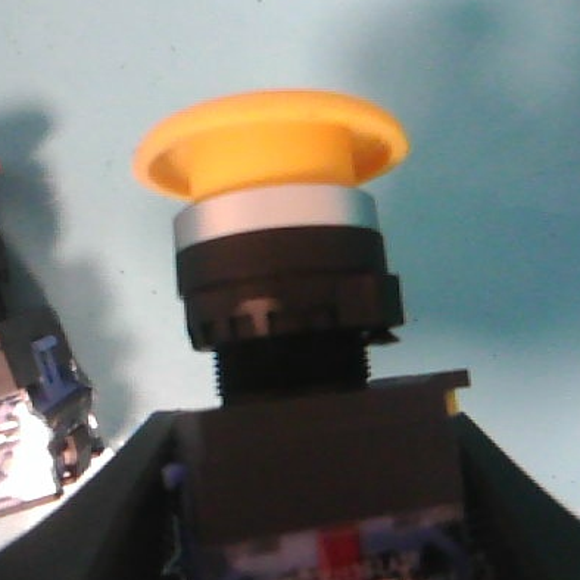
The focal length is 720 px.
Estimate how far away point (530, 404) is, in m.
0.185
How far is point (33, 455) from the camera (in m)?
0.161
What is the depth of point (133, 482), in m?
0.089
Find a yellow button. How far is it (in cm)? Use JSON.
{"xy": [268, 137], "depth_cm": 10.1}
